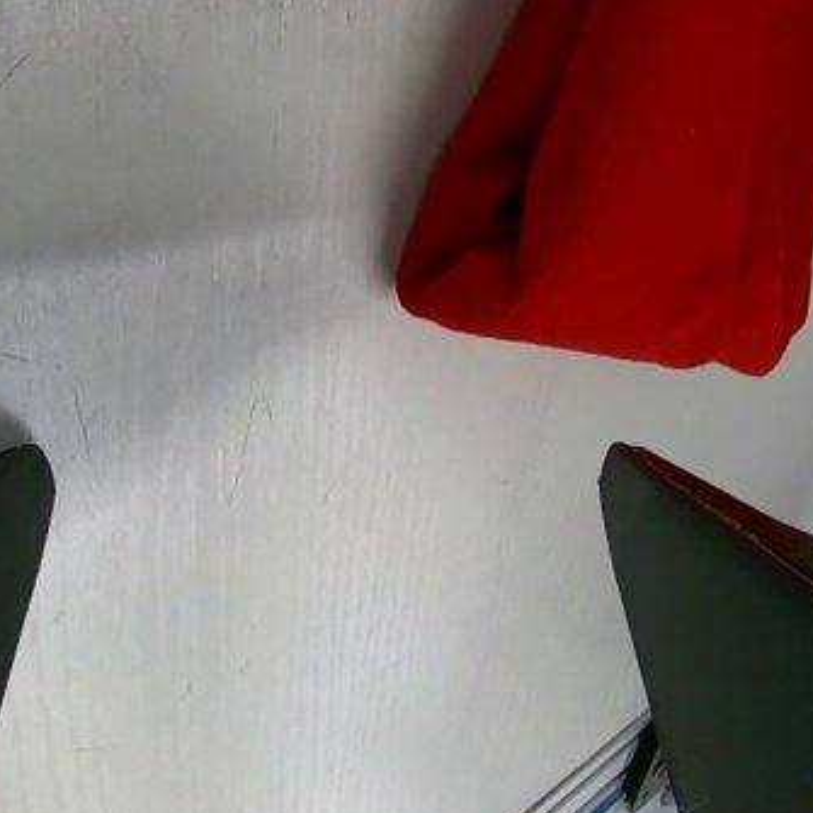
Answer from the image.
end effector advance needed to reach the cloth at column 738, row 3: 2.3in
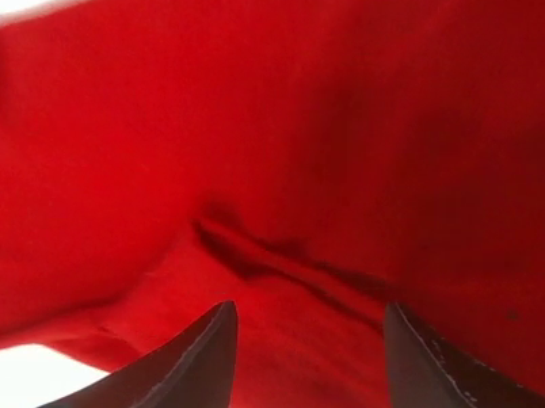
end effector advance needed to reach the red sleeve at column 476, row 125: 1.1in
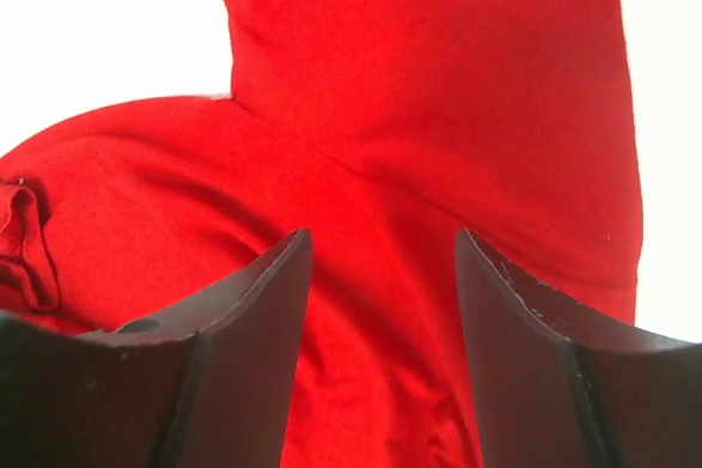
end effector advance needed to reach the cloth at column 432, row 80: 3.1in
